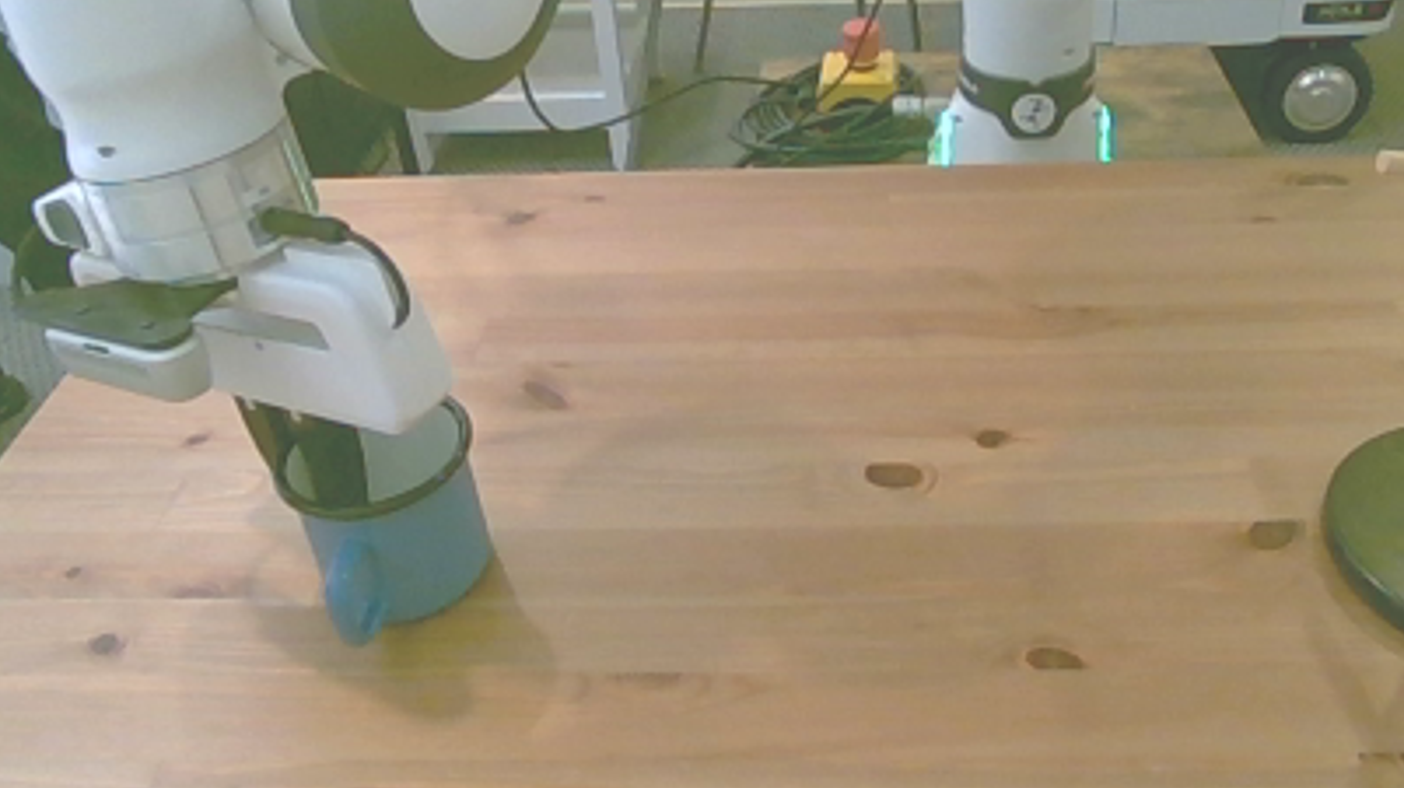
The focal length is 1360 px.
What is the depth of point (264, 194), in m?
0.564
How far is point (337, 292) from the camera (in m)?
0.549
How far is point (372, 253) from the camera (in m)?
0.547
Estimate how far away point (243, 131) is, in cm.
55.2
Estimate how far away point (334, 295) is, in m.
0.548
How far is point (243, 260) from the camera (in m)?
0.573
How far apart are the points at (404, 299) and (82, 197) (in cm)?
13.8
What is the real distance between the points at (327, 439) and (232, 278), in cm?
9.5
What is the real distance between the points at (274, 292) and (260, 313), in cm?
2.6
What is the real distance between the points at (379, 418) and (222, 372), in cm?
10.2
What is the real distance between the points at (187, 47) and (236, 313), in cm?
12.8
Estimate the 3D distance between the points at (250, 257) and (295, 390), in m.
0.065
